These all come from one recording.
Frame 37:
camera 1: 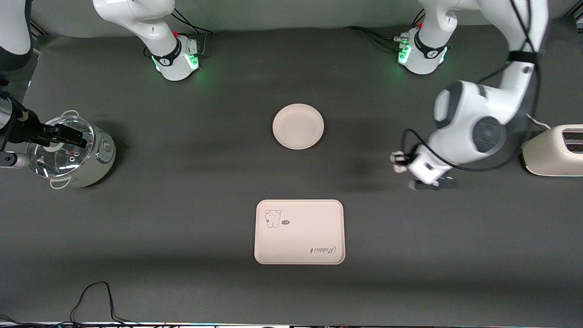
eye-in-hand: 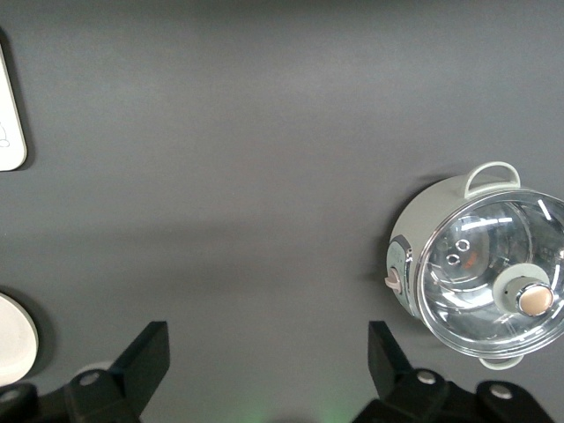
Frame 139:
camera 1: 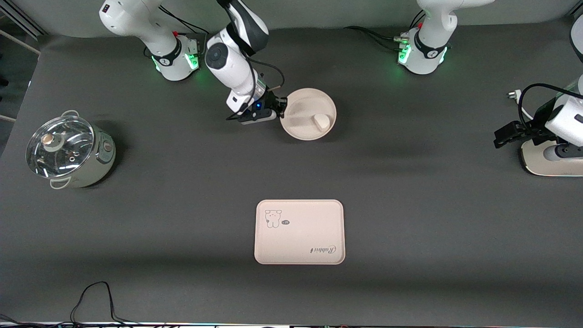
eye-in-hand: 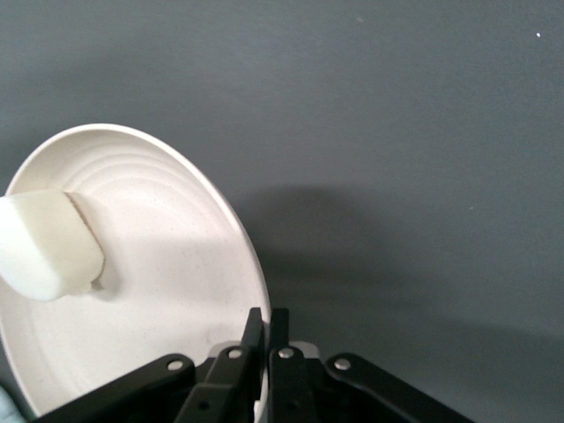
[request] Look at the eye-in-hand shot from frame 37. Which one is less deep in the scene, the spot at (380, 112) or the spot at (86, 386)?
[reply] the spot at (86, 386)
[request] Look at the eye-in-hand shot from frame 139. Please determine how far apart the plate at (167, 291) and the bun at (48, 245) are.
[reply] They're about 70 mm apart.
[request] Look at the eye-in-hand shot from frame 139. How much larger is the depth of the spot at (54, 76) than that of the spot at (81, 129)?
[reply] 177 mm farther.
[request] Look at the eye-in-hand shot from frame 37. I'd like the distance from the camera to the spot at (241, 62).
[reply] Maybe 512 mm.
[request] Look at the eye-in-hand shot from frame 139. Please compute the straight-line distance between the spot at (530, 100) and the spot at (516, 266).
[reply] It comes to 107 mm.
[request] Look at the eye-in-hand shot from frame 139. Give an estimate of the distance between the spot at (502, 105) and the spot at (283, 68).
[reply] About 155 mm, straight-line.
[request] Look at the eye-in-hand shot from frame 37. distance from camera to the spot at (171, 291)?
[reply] Somewhere near 599 mm.
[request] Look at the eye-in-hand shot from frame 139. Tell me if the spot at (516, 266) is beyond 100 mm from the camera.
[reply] yes
